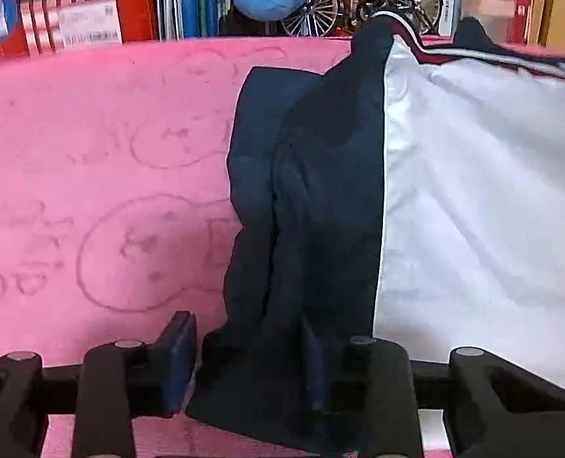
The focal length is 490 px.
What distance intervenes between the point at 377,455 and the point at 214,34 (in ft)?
1.315

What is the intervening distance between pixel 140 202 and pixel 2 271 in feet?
0.238

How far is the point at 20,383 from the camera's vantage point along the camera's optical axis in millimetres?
78

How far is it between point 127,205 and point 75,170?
1.94 inches

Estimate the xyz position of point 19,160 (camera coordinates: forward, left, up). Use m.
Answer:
(0.257, 0.155, 0.040)

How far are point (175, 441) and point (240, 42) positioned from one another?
33.3 cm

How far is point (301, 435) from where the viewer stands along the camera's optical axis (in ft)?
0.423

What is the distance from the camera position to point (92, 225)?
212 mm

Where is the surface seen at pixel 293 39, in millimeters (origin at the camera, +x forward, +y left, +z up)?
(393, -11, 160)

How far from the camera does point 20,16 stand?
36.6cm

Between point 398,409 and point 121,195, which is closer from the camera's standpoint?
point 398,409

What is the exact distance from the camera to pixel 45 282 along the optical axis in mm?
183

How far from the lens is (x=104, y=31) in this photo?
0.379 m

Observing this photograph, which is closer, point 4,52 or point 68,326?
point 68,326

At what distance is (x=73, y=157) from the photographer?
0.847ft

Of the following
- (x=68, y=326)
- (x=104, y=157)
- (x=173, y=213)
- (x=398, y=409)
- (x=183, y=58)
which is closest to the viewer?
(x=398, y=409)

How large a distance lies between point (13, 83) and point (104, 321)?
284mm

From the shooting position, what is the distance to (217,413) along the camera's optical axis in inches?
5.32

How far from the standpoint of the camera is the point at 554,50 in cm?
39.7

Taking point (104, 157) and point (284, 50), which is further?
point (284, 50)

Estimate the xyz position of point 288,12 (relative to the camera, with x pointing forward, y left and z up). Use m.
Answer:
(0.368, -0.006, 0.174)

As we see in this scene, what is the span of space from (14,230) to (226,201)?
0.104 m

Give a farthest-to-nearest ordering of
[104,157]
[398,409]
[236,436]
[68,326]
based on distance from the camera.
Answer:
[104,157], [68,326], [236,436], [398,409]
